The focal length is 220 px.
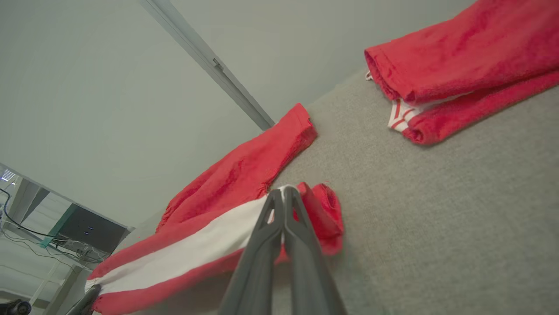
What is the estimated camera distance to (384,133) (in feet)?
0.706

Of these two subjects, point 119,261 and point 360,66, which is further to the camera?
point 360,66

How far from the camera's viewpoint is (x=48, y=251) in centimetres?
164.3

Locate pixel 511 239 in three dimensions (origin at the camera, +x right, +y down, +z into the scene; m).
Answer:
(0.128, 0.035, 0.113)

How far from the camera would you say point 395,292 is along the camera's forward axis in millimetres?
134

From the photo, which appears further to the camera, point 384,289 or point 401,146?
point 401,146

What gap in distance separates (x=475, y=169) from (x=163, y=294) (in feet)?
0.939

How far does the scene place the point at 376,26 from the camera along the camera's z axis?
538mm

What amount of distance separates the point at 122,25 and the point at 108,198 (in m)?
0.788

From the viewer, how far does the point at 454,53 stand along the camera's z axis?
0.199 m

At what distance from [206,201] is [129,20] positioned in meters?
0.576

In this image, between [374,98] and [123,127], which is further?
[123,127]

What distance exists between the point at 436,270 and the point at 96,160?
1.103 meters

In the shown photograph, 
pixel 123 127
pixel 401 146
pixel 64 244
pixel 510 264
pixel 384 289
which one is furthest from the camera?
pixel 64 244

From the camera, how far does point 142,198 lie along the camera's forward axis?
1.004 metres

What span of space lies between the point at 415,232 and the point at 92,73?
88.0 centimetres

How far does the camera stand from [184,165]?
0.874m

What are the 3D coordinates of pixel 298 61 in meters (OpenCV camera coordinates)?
(0.053, -0.318, 0.599)

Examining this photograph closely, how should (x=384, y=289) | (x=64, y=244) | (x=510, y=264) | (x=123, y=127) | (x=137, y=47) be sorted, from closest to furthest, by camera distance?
1. (x=510, y=264)
2. (x=384, y=289)
3. (x=137, y=47)
4. (x=123, y=127)
5. (x=64, y=244)

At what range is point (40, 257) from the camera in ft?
6.989

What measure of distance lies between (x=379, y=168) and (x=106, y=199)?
1.229m

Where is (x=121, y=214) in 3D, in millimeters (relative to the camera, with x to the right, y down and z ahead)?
(-809, 201, 1084)

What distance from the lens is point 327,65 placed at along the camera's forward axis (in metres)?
0.605
